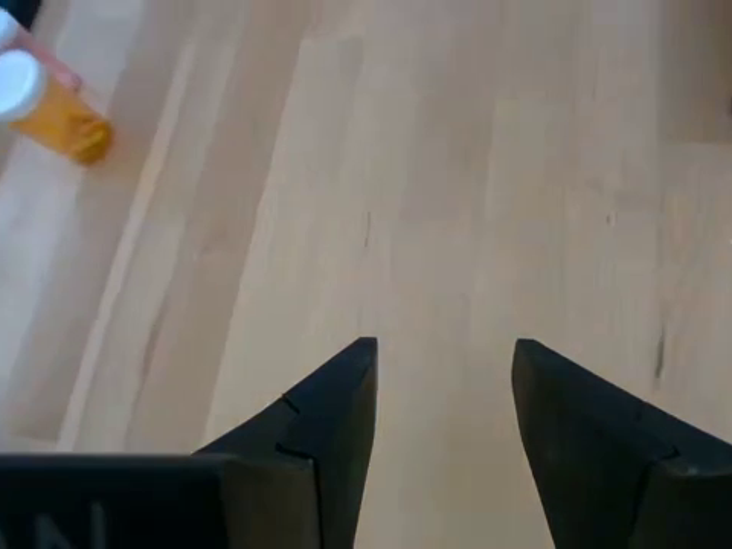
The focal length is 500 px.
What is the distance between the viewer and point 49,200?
36.6 centimetres

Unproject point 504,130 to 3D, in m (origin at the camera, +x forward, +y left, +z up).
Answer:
(0.295, -0.084, 0.088)

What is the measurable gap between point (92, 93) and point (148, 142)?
0.240 feet

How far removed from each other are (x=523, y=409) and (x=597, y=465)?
2.9cm

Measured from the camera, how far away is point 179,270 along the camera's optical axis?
0.322m

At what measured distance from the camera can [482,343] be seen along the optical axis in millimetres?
262

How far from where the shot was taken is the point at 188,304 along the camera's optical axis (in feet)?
1.029

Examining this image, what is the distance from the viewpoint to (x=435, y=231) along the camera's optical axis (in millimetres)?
287

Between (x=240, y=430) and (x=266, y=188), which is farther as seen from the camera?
(x=266, y=188)

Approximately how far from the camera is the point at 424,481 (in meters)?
0.250

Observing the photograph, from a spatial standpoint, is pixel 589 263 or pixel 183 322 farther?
pixel 183 322

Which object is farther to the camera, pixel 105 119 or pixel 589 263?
pixel 105 119

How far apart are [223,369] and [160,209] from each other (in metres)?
0.121

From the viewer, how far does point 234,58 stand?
0.363 m

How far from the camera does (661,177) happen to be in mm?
263

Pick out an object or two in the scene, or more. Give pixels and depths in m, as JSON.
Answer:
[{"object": "smaller bottle", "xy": [0, 26], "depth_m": 0.335}, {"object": "orange bottle", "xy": [40, 110], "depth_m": 0.316}]

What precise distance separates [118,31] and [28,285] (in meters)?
0.207

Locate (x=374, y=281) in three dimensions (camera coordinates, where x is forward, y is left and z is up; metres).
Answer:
(0.288, -0.005, -0.004)
